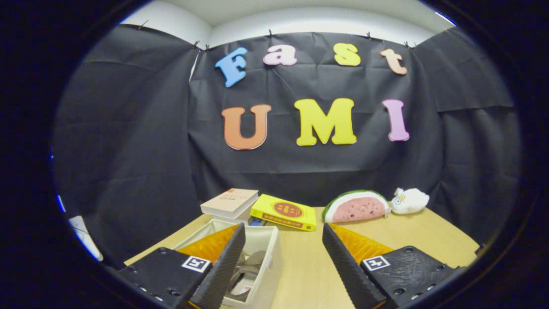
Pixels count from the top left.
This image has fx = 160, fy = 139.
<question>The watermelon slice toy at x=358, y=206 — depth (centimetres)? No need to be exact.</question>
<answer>About 55 centimetres.</answer>
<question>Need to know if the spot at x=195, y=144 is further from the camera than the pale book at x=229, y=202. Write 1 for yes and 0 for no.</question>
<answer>1</answer>
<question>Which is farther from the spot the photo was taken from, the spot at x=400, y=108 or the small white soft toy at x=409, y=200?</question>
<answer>The spot at x=400, y=108.</answer>
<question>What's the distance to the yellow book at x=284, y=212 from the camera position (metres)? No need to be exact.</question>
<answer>About 0.59 metres.</answer>
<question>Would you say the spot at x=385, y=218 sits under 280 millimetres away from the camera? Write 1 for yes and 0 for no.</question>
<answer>0</answer>
